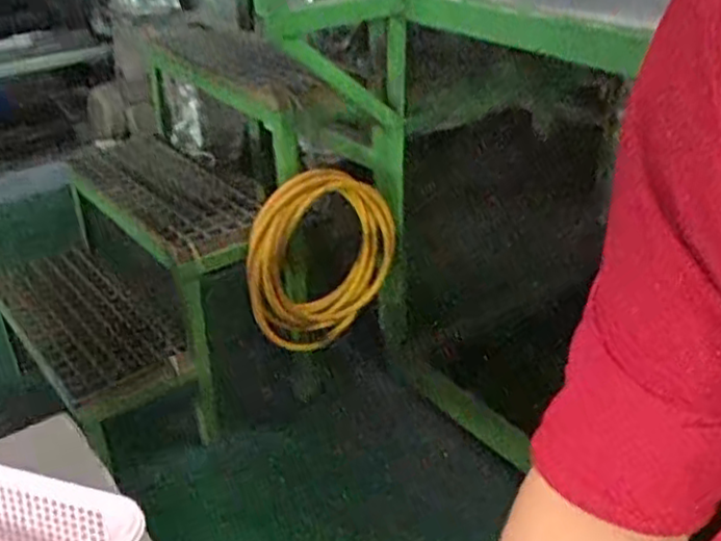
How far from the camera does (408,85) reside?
68.32 inches

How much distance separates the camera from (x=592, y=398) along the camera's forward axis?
337 mm

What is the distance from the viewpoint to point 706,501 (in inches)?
12.68

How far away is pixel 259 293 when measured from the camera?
61.53 inches

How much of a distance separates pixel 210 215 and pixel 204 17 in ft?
4.607

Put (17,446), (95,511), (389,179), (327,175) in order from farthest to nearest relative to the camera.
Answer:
(389,179), (327,175), (17,446), (95,511)

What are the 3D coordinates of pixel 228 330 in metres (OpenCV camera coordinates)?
(-0.291, 0.132, 1.612)

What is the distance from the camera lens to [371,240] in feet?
5.591

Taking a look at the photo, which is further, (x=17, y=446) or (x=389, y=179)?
(x=389, y=179)

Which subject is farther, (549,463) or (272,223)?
(272,223)

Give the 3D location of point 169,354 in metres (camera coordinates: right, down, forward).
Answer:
(-0.408, 0.178, 1.553)

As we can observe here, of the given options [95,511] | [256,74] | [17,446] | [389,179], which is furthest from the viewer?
[389,179]

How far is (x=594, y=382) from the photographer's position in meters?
0.335

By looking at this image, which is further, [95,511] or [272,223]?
[272,223]

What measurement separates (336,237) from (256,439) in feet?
1.742

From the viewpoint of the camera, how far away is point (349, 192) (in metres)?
1.593

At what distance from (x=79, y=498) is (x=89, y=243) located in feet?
3.550

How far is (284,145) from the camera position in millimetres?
1621

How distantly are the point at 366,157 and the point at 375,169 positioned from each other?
0.116 ft

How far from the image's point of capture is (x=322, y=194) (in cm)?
152.7

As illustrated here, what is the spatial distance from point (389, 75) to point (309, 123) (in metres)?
0.234

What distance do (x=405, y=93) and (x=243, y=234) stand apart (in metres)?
0.533

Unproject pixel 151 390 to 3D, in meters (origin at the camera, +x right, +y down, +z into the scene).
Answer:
(-0.441, 0.253, 1.533)
